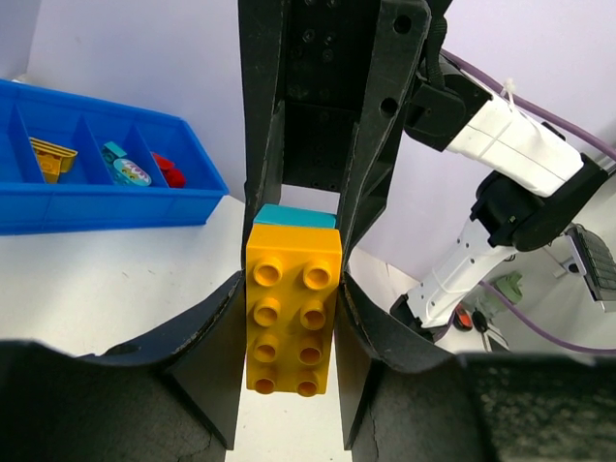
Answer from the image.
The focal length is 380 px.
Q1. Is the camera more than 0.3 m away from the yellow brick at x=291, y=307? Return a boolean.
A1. false

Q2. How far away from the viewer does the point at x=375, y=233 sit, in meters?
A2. The camera is 0.893 m from the point at x=375, y=233.

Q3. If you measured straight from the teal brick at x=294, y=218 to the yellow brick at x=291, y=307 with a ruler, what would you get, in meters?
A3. I get 0.036 m.

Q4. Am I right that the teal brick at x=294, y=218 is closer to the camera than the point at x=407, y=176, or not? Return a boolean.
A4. true

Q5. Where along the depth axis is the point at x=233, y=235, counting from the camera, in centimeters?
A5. I'd say 69.4 cm.

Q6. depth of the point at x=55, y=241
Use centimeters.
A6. Depth: 47.5 cm.

